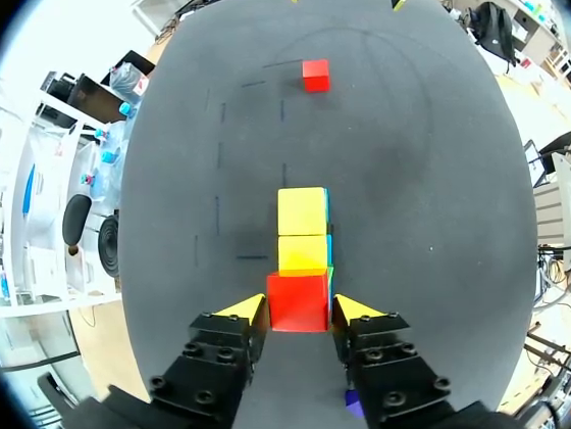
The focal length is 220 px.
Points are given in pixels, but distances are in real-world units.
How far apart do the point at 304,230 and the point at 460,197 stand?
0.660ft

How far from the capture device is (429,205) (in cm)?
19.8

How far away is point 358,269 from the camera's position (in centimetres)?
20.8

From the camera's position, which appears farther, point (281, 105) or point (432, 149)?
point (281, 105)

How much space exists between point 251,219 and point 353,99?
7.55 inches

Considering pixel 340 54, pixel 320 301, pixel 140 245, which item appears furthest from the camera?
pixel 140 245

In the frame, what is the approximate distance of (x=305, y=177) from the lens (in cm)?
23.1

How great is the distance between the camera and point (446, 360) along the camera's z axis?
16.5cm

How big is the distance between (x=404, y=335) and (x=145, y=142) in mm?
410

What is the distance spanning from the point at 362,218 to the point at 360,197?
2.2 cm

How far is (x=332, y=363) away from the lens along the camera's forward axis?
0.20m

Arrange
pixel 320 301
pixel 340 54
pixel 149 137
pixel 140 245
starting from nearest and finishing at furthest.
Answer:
pixel 320 301 → pixel 340 54 → pixel 140 245 → pixel 149 137

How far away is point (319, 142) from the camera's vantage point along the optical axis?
233 mm

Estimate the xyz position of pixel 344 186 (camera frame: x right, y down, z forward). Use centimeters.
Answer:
(6.2, -3.0, 22.1)

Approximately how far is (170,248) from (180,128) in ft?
0.58

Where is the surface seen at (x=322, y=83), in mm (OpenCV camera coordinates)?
(43, -161, 226)

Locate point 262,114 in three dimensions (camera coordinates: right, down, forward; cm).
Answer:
(-3.1, -12.7, 25.3)

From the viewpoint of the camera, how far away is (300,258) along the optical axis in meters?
0.14

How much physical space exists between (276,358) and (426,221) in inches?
9.14

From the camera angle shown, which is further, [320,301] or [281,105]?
[281,105]

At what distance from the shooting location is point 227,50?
28.9cm

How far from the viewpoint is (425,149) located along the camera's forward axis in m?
0.20

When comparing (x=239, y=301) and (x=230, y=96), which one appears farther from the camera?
(x=230, y=96)
